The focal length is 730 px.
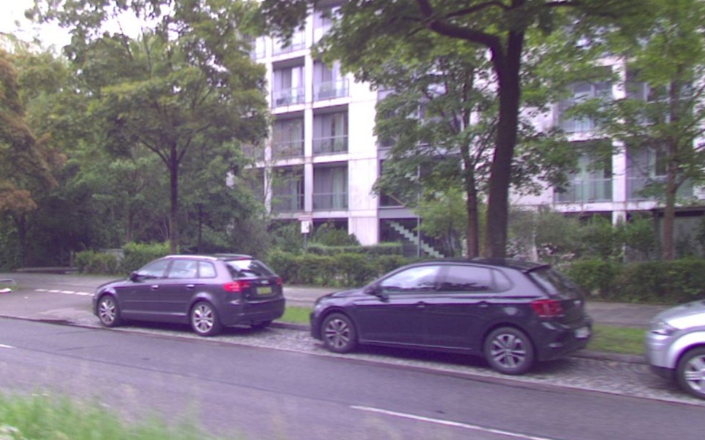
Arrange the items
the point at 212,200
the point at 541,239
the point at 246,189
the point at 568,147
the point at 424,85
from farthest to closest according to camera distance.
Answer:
1. the point at 246,189
2. the point at 212,200
3. the point at 541,239
4. the point at 424,85
5. the point at 568,147

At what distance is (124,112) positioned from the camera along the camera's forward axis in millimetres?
14992

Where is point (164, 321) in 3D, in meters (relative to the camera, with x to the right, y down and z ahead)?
(-3.43, 1.81, 12.92)

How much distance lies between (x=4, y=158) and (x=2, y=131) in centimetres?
537

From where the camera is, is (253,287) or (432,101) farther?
(432,101)

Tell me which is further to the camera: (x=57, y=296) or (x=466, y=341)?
(x=57, y=296)

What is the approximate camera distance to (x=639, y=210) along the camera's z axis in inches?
1296

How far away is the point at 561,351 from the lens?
9.41 metres

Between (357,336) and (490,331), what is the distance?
195 cm

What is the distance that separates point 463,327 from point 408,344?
0.82 metres

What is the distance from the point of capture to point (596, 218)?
32.0m

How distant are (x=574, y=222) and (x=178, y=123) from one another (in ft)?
59.3

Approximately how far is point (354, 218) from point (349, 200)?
3.28ft

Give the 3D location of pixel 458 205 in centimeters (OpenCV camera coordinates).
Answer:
(353, -47, 2583)

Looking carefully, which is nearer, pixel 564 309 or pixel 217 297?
pixel 564 309

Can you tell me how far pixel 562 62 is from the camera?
1870 cm

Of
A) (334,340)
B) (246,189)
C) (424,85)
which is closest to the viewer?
(334,340)

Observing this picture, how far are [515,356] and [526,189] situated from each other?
14.8 meters

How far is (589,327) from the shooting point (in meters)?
10.0

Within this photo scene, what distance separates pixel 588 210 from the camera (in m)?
33.9

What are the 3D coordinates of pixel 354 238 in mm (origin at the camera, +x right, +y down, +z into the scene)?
(-6, 990, 39700)

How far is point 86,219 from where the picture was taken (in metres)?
38.4

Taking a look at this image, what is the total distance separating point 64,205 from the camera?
32.1 m
